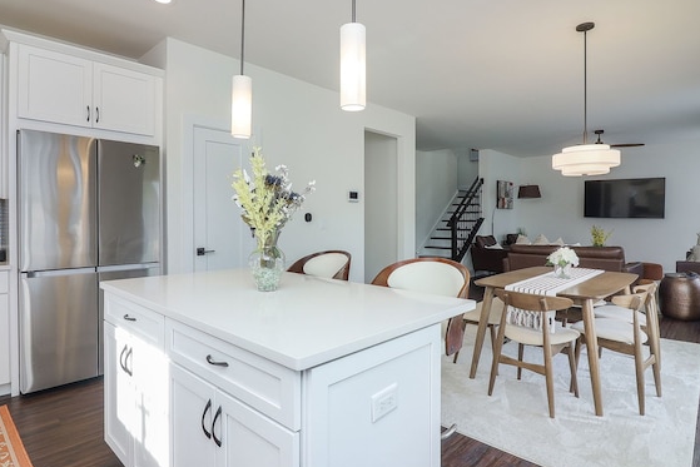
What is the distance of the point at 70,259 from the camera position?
286 cm

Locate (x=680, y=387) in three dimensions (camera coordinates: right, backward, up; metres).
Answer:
(2.34, -2.97, -1.09)

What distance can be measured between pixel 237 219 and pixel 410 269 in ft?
6.30

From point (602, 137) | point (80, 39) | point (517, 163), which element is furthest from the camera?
point (517, 163)

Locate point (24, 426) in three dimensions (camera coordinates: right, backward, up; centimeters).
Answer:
(-189, -239, -112)

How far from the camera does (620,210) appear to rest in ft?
28.9

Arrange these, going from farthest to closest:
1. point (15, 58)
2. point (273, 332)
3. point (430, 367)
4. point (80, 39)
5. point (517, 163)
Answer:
point (517, 163), point (80, 39), point (15, 58), point (430, 367), point (273, 332)

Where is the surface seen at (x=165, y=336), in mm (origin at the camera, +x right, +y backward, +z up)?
(-677, -1515, -377)

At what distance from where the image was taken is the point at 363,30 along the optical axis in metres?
1.67

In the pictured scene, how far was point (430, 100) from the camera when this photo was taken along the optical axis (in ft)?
16.8

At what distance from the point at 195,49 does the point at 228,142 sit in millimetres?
793

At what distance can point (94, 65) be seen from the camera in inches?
119

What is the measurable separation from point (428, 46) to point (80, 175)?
113 inches

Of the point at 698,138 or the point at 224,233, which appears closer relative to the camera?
the point at 224,233

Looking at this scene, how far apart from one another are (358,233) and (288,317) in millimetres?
3746

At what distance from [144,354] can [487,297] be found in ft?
7.58

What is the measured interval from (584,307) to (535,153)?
7.73m

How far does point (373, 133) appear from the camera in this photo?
581 cm

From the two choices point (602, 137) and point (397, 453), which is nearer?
point (397, 453)

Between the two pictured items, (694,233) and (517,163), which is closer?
(694,233)

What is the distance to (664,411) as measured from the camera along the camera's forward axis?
261 cm

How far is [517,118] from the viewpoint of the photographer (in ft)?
19.8

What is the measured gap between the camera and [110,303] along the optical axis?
1.97 m
